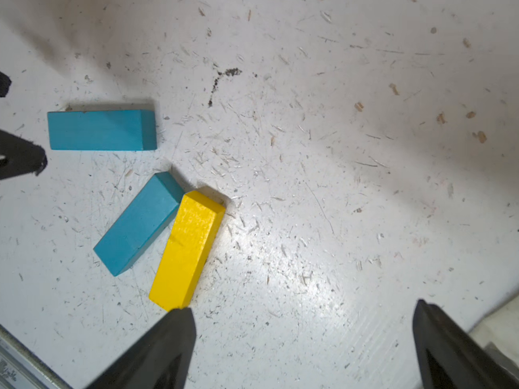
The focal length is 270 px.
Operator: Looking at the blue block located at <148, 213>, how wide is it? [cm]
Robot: I'd put it at 3.1 centimetres.
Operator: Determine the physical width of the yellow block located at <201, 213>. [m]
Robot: roughly 0.032 metres
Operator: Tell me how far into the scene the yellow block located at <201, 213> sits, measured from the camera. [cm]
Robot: Somewhere near 19.4 centimetres.
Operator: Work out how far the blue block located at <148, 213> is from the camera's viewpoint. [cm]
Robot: 20.2 centimetres or so.
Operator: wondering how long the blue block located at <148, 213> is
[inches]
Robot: About 3.4 inches, I think.
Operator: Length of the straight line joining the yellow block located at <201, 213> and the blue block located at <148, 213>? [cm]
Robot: Around 4.4 centimetres, point to point.
